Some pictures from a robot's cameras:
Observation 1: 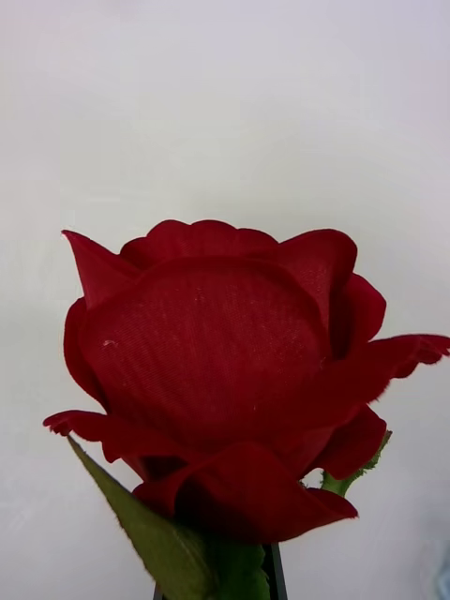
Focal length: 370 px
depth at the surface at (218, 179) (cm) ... 22.1
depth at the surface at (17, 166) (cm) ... 19.9
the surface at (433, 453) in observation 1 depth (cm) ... 22.3
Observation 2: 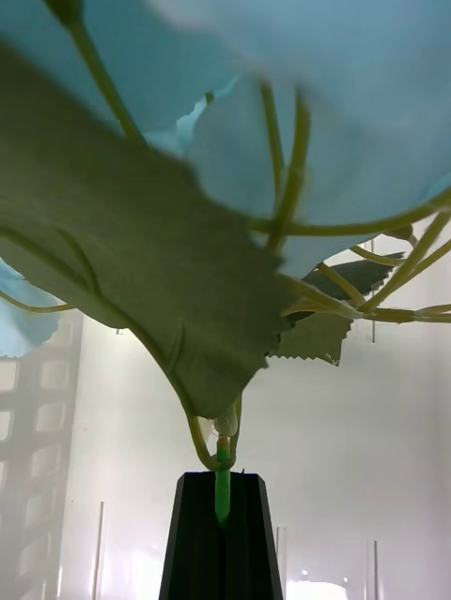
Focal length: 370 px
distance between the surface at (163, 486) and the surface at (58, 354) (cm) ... 10.5
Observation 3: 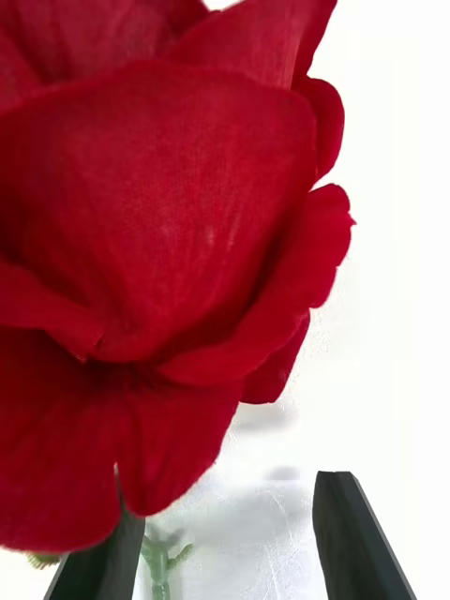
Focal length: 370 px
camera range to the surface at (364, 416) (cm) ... 10.7
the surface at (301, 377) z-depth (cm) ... 10.5
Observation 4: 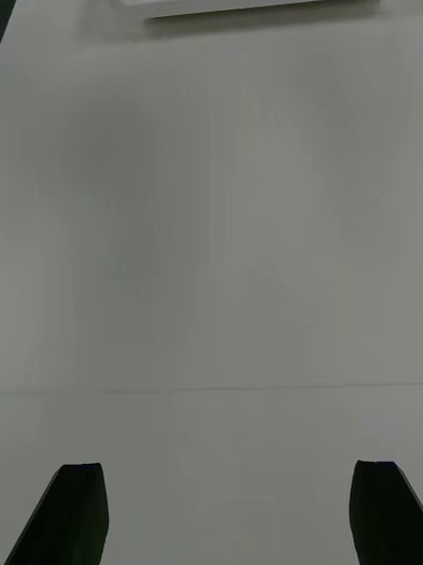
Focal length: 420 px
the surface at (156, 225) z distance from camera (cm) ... 41.3
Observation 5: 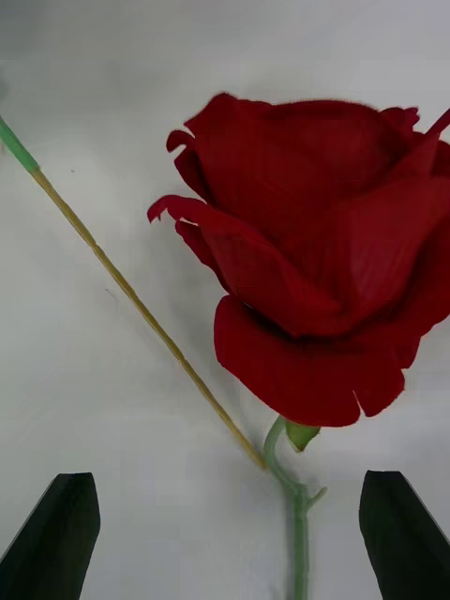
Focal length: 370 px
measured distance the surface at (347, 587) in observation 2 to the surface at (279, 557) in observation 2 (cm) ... 3.7
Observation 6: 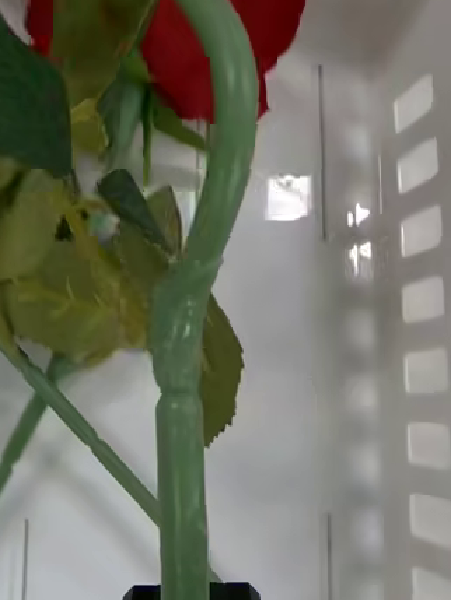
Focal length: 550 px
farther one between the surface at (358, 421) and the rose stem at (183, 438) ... surface at (358, 421)
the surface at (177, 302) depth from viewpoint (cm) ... 8.1
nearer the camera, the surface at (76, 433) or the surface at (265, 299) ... surface at (76, 433)
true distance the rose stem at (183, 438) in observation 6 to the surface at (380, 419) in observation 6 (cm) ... 14.6
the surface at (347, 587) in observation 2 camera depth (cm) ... 19.4
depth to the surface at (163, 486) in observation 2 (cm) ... 22.2
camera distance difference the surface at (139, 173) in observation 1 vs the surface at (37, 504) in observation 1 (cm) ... 3.5
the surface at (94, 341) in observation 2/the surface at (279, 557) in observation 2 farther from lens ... surface at (94, 341) in observation 2
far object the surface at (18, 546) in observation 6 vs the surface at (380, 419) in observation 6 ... surface at (380, 419) in observation 6
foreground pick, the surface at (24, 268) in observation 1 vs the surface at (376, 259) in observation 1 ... surface at (24, 268) in observation 1
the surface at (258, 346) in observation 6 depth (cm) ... 20.6
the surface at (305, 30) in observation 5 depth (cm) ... 12.4
